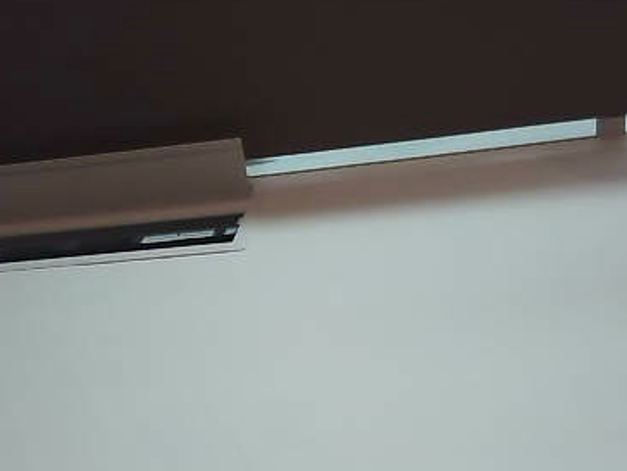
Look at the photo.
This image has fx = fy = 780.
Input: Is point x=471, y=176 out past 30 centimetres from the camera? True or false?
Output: True
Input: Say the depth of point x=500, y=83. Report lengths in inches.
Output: 28.1
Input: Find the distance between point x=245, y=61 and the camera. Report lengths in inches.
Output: 28.1
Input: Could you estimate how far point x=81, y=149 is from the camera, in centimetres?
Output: 76.7
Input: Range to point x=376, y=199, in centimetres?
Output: 69.2
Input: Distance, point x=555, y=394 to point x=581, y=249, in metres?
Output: 0.169
